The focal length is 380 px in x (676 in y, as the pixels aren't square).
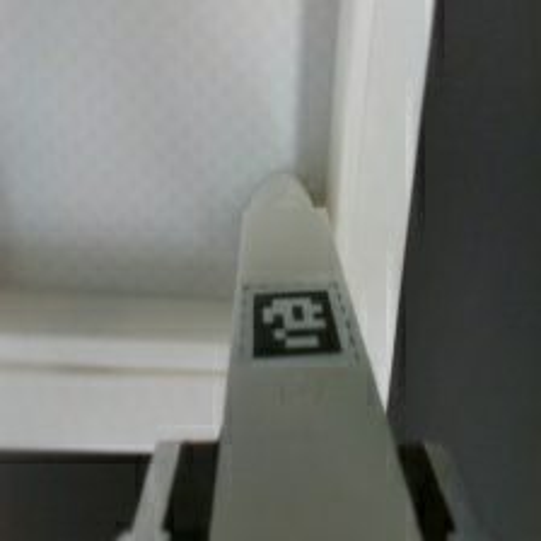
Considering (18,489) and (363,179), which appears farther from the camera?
(18,489)

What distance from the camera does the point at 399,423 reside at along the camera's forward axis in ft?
0.647

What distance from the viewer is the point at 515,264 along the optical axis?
0.602ft

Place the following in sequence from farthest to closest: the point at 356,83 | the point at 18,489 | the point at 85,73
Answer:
the point at 18,489
the point at 85,73
the point at 356,83

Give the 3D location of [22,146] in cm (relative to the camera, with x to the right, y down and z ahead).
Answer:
(-10.4, -2.8, 15.8)

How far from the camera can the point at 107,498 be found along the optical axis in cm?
19.7

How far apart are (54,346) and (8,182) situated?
48 mm

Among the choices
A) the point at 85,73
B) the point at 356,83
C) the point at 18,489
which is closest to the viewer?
the point at 356,83

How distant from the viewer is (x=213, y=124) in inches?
6.30

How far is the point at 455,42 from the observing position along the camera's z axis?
0.529 ft

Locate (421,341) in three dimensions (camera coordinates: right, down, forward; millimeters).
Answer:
(72, 21, 189)

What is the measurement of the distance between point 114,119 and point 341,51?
93 millimetres

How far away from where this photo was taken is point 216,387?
15.4cm

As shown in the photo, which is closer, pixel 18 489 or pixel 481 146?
pixel 481 146

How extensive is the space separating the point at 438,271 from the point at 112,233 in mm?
150

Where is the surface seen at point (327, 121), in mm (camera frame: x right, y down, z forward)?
(22, -34, 161)

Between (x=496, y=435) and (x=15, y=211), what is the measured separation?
0.239 m

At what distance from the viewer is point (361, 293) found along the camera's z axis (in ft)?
0.491

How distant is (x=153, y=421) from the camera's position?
156mm

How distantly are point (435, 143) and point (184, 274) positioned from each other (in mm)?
117

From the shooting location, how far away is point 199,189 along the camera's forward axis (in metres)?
0.165

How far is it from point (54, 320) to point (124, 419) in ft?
0.119

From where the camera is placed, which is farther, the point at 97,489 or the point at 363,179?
the point at 97,489
